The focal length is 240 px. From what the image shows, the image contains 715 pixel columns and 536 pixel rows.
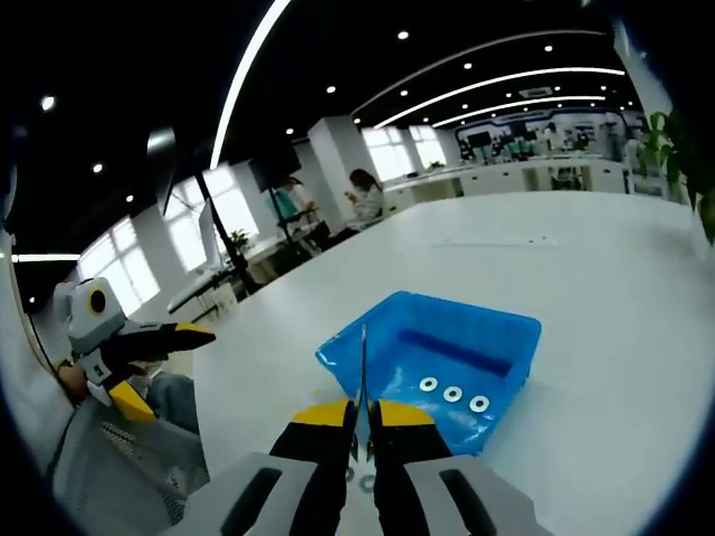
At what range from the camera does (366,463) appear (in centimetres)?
14.5

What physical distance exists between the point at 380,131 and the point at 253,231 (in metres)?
3.84

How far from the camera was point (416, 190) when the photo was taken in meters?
2.94

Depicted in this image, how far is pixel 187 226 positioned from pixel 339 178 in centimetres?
286.6

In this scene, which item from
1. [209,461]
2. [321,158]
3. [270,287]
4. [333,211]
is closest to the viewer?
[209,461]

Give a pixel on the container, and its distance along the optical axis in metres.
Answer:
[492, 336], 0.178 metres

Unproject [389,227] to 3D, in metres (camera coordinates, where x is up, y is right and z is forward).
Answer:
(0.226, 0.109, 0.866)

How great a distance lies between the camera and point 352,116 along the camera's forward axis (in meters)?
3.70

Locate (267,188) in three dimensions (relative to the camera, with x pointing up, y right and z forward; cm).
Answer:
(81.6, -76.5, 171.8)

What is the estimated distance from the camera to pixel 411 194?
295.3cm

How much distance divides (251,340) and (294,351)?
0.14 meters

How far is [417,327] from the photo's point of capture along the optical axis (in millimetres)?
258

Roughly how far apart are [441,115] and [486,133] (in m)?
1.78

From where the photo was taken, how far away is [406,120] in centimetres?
493.8

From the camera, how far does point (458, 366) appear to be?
0.654 feet

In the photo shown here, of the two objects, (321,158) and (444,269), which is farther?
(321,158)

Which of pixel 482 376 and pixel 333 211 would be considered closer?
pixel 482 376

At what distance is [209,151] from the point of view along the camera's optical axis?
2860mm
